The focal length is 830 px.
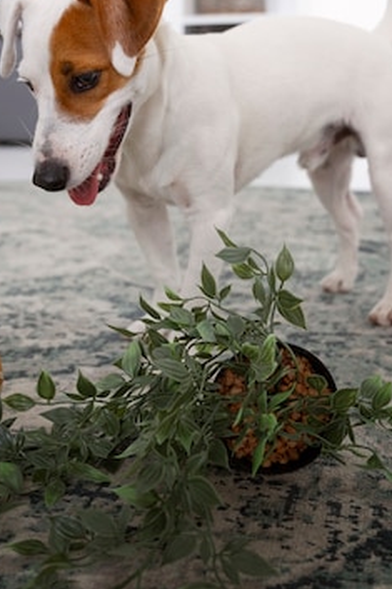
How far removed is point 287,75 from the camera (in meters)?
1.40

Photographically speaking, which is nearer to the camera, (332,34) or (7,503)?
(7,503)

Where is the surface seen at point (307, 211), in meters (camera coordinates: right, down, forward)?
(0.33, -0.25, 2.52)

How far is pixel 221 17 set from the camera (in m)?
3.94

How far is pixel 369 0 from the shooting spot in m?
4.27

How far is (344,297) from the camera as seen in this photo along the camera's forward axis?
170 centimetres

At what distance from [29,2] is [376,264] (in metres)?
1.11

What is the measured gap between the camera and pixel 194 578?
79cm

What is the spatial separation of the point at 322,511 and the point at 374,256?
1.20 meters

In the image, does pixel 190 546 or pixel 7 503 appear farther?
pixel 7 503

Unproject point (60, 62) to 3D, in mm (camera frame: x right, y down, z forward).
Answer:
(-174, -298, 1045)

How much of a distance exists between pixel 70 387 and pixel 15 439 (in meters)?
0.25

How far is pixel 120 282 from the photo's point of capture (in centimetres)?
179

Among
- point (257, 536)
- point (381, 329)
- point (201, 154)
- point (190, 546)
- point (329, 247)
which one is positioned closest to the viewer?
point (190, 546)

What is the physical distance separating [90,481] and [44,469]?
0.06 meters

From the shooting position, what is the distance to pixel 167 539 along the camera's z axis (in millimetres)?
791

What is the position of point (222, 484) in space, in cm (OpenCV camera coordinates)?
(3, 21, 97)

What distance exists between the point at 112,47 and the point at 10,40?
205 mm

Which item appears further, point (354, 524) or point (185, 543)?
point (354, 524)

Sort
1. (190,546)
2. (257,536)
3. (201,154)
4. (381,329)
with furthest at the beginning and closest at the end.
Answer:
(381,329) > (201,154) > (257,536) > (190,546)

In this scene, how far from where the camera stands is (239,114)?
1339mm

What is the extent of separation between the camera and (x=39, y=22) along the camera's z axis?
1.06 metres

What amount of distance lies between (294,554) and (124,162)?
67 centimetres
